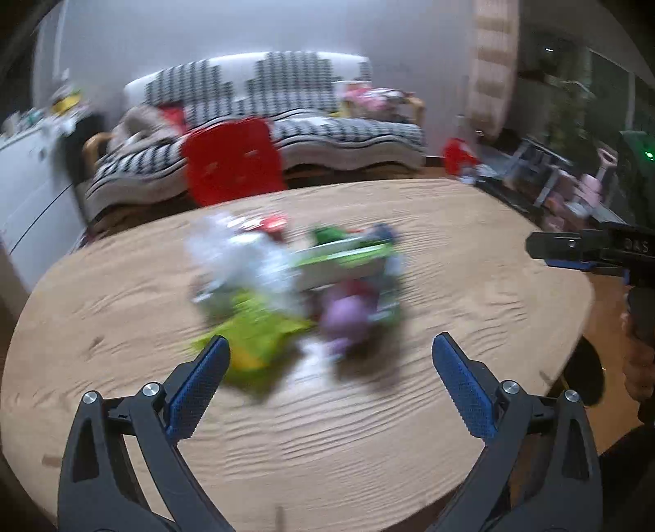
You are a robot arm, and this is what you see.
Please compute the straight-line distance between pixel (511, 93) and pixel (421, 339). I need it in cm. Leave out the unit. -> 261.8
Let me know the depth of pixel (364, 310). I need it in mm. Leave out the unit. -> 212
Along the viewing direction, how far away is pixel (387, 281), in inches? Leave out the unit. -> 9.7
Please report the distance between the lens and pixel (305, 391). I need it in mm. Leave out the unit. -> 202
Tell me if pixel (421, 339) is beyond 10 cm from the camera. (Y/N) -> Y.
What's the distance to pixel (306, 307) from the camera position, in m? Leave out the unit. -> 0.257
